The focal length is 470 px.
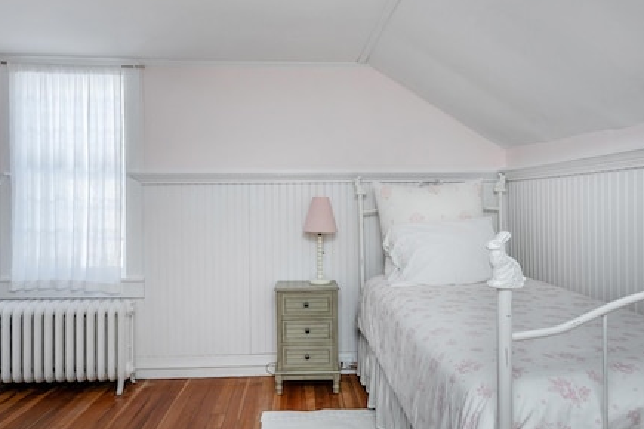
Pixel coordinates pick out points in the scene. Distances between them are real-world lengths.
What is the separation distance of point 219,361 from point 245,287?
0.54m

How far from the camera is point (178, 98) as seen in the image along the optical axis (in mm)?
3181

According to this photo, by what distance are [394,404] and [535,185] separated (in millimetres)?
1812

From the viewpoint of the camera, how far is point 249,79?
129 inches

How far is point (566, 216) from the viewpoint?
2867mm

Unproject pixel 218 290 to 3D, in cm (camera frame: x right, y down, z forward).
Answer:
(-73, 53, 318)

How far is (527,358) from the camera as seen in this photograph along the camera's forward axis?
1391mm

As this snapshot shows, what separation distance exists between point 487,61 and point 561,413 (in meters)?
1.84

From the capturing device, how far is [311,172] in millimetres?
3258

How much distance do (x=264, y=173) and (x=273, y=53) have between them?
2.58 feet

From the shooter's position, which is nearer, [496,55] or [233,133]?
[496,55]

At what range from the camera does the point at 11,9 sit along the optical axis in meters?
2.33

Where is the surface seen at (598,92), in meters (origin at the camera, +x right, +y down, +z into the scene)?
(1.20, -0.53, 2.27)

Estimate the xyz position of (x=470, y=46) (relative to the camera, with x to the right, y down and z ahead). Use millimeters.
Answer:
(716, -826, 2477)

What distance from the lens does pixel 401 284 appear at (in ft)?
8.72

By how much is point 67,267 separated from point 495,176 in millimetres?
3023

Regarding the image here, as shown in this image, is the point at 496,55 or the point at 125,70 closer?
the point at 496,55

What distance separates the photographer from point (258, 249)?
3227mm

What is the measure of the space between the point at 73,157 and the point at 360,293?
2149mm

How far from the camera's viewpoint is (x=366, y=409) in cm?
267

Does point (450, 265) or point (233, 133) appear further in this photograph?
point (233, 133)
